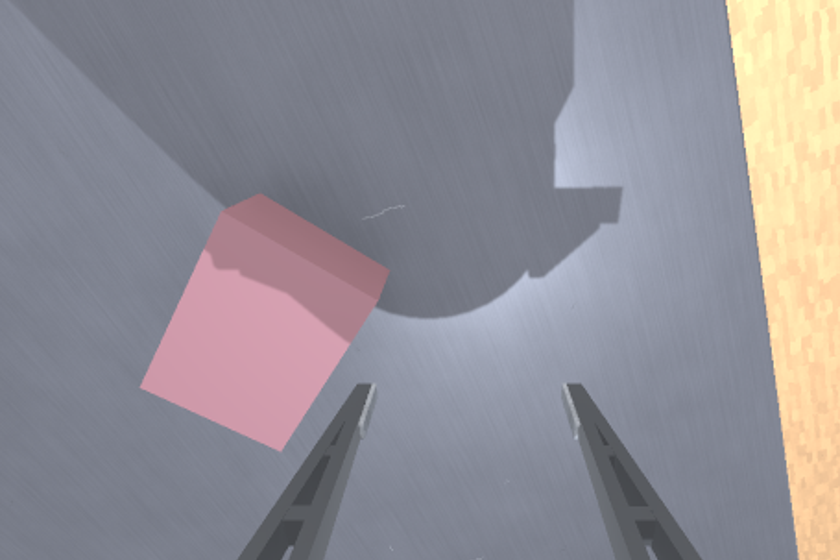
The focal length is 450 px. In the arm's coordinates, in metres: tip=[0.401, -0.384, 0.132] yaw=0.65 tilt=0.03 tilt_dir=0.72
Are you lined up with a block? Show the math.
Block: pixel (263, 320)
Where the gripper would land: (464, 297)
Error right in the image ≈ -0.068 m
Error up in the image ≈ 0.005 m (measured in the arm's xy plane; from this camera angle, the point appears below the landing spot)
Image right, in the arm's axes = (cos(yaw), sin(yaw)) = (cos(0.65), sin(0.65)) = (0.796, 0.605)
Image up, in the arm's axes = (-sin(yaw), cos(yaw)) = (-0.605, 0.796)
Move = error right × image right + error up × image up = -0.068 × (0.796, 0.605) + 0.005 × (-0.605, 0.796) = (-0.057, -0.037) m
New position = tip + move = (0.401, -0.384) + (-0.057, -0.037) = (0.344, -0.421) m
Distance to move = √((-0.057)² + (-0.037)²) = 0.068 m
Lined up (within 0.02 m)? 0.068 ≥ 0.02, so no
